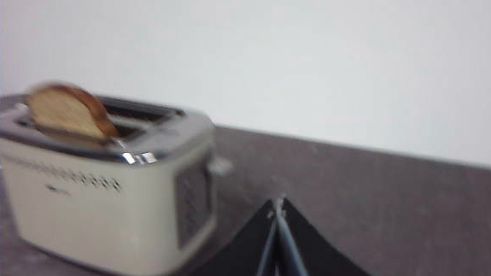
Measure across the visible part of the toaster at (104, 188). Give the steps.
True span ≈ 20.9 cm
Opposite edges: (91, 267), (120, 99)
Span in pixels = √((120 − 91)² + (267 − 99)²) = 170 px
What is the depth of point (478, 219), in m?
0.594
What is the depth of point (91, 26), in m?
0.879
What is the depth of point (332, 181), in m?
0.685
